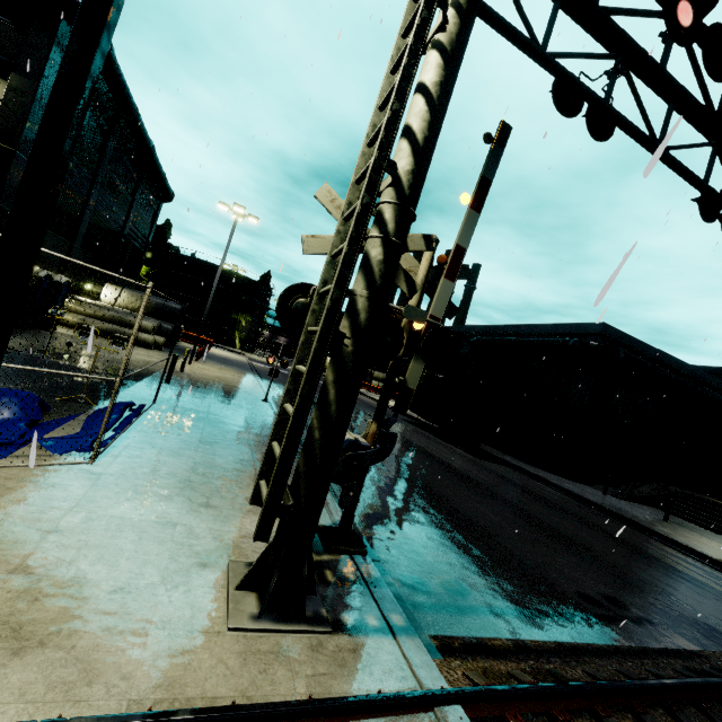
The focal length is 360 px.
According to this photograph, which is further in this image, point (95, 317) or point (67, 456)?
point (95, 317)

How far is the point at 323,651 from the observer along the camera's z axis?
139 inches

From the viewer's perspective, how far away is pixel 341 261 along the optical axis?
3.60 metres

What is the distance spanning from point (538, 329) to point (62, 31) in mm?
32684

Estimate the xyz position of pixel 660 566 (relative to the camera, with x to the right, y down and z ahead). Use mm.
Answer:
(9211, 6331, 11102)

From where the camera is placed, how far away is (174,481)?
20.2 ft

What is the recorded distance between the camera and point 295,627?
364 centimetres

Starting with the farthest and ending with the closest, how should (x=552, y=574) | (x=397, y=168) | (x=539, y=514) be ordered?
(x=539, y=514) > (x=552, y=574) > (x=397, y=168)

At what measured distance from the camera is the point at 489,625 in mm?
5293

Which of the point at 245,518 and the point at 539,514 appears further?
the point at 539,514

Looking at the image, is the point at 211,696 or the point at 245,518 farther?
the point at 245,518

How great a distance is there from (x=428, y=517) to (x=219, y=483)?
5.21 m

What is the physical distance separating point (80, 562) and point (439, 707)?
378 centimetres

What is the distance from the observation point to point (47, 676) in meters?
2.57

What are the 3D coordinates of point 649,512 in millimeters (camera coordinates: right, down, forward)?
(16218, 8538, 20312)

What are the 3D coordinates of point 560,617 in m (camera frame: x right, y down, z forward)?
(3.40, 4.38, 6.16)

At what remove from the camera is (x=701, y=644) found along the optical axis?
267 inches

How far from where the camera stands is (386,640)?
13.0 feet

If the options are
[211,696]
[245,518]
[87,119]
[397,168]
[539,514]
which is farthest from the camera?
[87,119]

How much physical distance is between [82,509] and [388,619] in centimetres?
406

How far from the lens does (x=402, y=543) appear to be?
7.13 meters

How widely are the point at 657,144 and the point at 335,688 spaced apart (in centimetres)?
874

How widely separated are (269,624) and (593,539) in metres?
12.3
